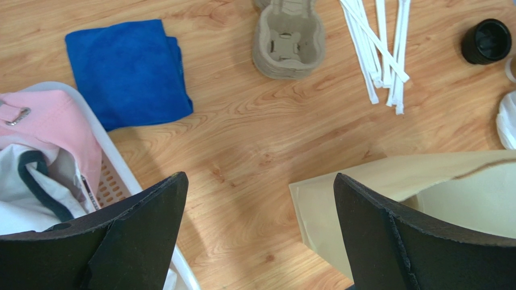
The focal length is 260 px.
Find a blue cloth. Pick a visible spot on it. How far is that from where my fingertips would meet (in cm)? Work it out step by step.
Where the fingertips would meet: pixel (260, 181), depth: about 14.9 cm
Blue cloth: pixel (124, 55), depth: about 40.6 cm
Ahead = object depth - fingertip depth = 40.6 - 14.9 = 25.7 cm
Right of the fingertips: about -21.4 cm
Down from the fingertips: about -16.3 cm
Distance = sqrt(ahead^2 + right^2 + down^2) = sqrt(25.7^2 + (-21.4)^2 + (-16.3)^2) = 37.2 cm
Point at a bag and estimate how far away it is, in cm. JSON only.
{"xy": [456, 185], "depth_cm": 37.9}
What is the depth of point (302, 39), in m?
0.44
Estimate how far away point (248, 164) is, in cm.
45.9
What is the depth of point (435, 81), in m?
0.55
